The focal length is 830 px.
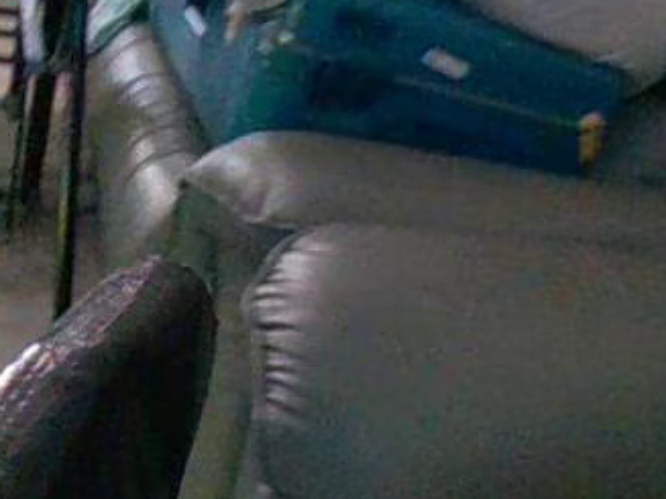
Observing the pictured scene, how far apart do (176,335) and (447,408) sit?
1.374 ft

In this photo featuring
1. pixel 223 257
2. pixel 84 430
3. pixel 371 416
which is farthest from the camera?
pixel 223 257

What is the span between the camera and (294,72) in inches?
29.63

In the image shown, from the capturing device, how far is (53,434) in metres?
0.065

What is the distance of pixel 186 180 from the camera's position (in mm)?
721

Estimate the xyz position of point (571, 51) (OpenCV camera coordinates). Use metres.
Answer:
(0.256, -0.212, 0.854)

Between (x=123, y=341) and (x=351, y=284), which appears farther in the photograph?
(x=351, y=284)

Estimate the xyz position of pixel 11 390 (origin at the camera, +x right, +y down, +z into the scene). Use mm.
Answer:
(-26, 11, 69)

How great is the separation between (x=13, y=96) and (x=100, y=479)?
1.284 m

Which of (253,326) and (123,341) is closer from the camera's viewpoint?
(123,341)

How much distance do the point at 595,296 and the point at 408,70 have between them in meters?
0.313

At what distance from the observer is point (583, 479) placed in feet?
1.678

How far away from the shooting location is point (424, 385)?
1.609 ft

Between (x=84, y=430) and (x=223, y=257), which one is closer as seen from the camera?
(x=84, y=430)

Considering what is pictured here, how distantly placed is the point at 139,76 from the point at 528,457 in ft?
2.530

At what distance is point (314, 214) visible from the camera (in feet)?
2.028

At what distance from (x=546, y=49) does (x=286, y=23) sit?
0.930 ft

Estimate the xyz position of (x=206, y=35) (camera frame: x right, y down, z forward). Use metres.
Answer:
(-0.138, -0.237, 0.924)

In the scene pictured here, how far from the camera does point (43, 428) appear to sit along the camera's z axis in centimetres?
6.5

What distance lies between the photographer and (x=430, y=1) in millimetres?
775

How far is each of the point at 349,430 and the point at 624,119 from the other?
2.074 ft

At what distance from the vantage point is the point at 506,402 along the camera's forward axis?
502mm

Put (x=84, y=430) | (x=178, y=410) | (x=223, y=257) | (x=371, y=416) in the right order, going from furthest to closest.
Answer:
(x=223, y=257)
(x=371, y=416)
(x=178, y=410)
(x=84, y=430)
